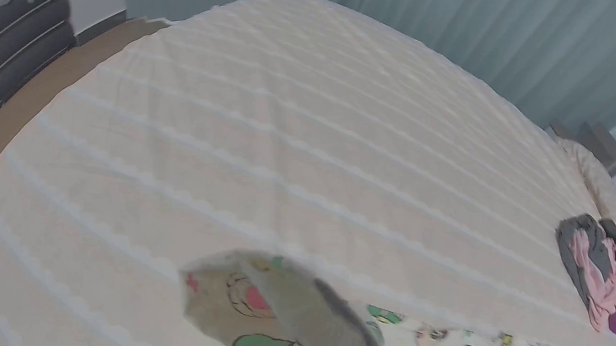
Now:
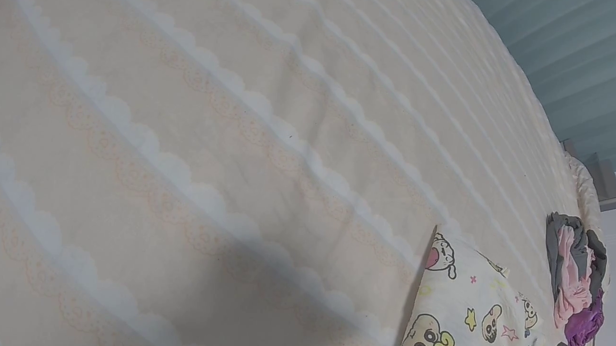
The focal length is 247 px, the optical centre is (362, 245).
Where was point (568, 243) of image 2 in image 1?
[584, 249]
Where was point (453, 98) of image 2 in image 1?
[426, 185]
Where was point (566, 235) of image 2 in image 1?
[579, 241]
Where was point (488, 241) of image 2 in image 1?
[496, 310]
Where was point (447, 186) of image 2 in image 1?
[442, 287]
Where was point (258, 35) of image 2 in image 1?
[242, 243]
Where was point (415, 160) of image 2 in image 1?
[406, 284]
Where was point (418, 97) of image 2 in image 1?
[392, 214]
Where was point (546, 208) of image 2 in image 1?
[552, 223]
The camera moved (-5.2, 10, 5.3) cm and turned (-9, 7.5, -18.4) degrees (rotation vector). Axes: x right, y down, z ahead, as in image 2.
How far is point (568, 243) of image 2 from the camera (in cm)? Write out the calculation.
Same point in image 1: (584, 249)
Lens distortion: too large to triangulate
Estimated depth ≈ 52.3 cm
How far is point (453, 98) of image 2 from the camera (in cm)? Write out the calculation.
Same point in image 1: (426, 185)
Lens distortion: too large to triangulate
Estimated depth ≈ 33.9 cm
